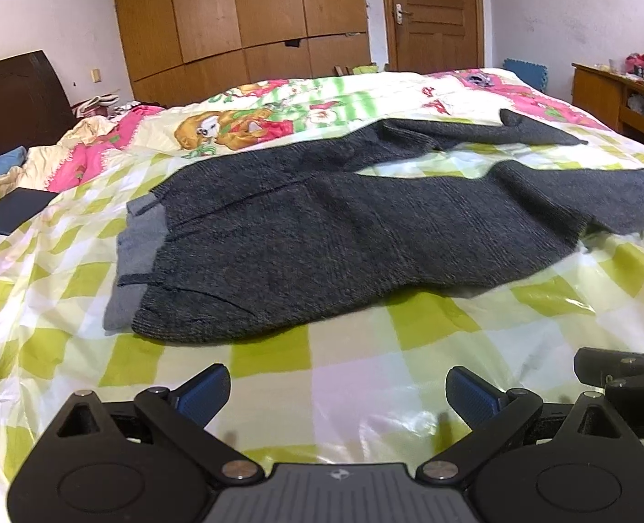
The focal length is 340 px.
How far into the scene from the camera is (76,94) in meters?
1.31

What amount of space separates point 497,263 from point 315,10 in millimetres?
2232

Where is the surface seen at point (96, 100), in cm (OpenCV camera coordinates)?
(-108.8, -79.7, 124.7)

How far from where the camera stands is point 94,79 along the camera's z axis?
4.816ft

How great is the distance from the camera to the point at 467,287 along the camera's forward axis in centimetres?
24.6

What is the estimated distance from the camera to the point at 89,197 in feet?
1.75

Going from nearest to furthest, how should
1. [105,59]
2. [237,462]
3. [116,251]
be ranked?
[237,462] < [116,251] < [105,59]

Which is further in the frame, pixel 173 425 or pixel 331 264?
pixel 331 264

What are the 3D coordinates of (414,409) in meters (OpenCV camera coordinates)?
(0.048, 0.077, 0.161)

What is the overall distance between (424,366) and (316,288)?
100mm

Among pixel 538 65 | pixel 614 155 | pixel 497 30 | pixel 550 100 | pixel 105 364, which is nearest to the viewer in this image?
pixel 105 364

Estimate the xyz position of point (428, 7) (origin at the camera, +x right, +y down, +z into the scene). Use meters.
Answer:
(0.848, -2.157, 2.172)

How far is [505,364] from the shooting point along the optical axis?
0.532ft

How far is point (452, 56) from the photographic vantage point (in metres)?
2.45

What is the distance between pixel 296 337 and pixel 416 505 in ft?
0.58

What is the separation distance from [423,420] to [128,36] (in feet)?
8.73

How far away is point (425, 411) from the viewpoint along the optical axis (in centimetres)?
15.8

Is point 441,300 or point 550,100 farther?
point 550,100

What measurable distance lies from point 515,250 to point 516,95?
879mm

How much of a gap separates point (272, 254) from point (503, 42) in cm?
311.3

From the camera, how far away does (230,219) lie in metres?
0.34

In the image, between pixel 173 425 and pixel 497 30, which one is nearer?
pixel 173 425

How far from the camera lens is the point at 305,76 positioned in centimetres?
205.1
